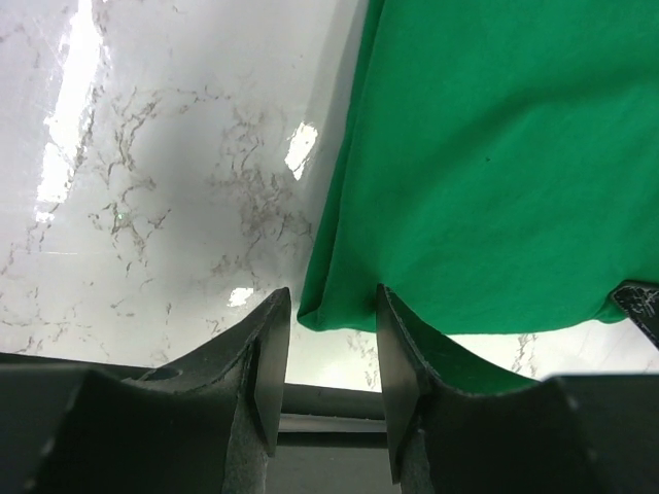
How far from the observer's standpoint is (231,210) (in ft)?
0.455

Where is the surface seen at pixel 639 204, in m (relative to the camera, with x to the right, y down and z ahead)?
(0.151, -0.022, 0.198)

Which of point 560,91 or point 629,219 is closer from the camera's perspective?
point 560,91

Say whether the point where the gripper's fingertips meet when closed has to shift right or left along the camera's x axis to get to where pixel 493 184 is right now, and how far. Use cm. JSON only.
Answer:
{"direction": "right", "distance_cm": 6.6}

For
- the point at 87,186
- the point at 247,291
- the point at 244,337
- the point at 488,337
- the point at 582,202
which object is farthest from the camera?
the point at 488,337

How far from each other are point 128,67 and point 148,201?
3.9cm

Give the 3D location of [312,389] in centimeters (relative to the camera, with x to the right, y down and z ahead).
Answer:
(-1.1, 6.6, 18.9)

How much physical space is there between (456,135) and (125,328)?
0.139 metres

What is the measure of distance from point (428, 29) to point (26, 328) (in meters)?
0.164

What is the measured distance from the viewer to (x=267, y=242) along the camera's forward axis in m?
0.148

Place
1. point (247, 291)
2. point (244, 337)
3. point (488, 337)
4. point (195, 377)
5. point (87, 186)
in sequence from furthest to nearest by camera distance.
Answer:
point (488, 337) > point (247, 291) > point (87, 186) > point (244, 337) > point (195, 377)

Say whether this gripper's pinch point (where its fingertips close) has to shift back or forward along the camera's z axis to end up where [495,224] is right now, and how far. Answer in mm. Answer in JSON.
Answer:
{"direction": "forward", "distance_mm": 23}

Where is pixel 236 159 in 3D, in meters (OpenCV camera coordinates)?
(-0.032, -0.029, 0.132)

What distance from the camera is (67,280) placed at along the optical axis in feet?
0.426

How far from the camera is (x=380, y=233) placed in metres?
0.153

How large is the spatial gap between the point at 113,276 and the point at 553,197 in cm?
17.9

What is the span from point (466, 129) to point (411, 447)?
0.114 metres

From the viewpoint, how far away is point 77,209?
12.2 centimetres

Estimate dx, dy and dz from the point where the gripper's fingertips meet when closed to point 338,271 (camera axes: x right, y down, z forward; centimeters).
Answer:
(0.3, -1.0, 0.4)

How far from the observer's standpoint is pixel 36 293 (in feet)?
0.421

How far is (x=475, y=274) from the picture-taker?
0.589 ft

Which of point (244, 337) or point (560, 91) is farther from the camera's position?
point (560, 91)

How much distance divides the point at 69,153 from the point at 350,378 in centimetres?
14.6

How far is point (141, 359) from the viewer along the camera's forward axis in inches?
5.95

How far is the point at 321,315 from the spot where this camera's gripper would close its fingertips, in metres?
0.012

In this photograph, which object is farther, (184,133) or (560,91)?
(560,91)

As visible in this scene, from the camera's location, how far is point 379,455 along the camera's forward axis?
226 millimetres
